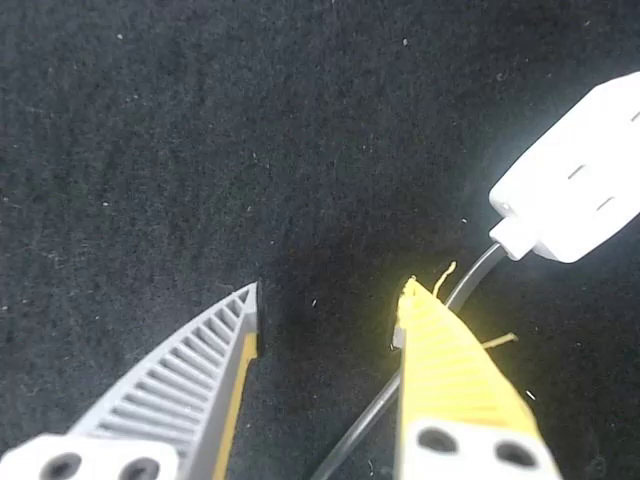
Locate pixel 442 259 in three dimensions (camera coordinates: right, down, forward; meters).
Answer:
(0.042, 0.008, 0.142)

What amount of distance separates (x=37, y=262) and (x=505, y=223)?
14.0 centimetres

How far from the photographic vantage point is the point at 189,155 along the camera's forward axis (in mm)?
138

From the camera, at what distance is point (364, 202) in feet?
0.46

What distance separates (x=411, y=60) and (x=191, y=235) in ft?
0.28

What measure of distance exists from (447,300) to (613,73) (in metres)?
0.09

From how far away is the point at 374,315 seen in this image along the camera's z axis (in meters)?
0.14

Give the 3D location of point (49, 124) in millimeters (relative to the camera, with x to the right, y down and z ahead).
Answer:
(-77, -33, 137)

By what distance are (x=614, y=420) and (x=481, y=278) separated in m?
0.06

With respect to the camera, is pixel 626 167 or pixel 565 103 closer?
pixel 626 167

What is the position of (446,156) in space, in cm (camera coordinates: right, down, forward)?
(4.3, -2.4, 14.1)

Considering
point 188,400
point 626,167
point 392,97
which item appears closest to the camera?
point 188,400

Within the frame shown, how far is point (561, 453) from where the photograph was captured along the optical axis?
0.14 m

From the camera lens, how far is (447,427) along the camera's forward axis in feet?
0.25

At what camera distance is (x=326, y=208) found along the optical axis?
14.0cm

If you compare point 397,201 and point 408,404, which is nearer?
point 408,404

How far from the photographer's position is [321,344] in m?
0.14

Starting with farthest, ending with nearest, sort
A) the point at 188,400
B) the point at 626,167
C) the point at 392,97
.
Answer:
the point at 392,97, the point at 626,167, the point at 188,400

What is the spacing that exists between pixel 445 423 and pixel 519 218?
0.07 metres

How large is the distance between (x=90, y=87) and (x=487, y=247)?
5.13 inches

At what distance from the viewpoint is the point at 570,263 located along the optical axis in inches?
5.65

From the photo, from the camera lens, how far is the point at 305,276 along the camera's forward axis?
14.0 cm
